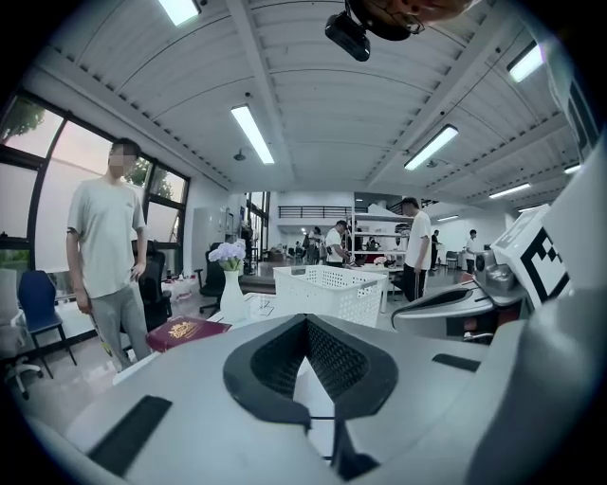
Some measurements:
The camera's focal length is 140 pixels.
greater camera distance (pixel (317,174), the basket at (328,294)) = Pixel (317,174)
pixel (266,152) camera range = 1.91 meters
point-to-point distance the basket at (328,294)–pixel (286,286) = 0.20 meters
point-to-point distance pixel (266,152)–pixel (325,368) = 2.42 meters
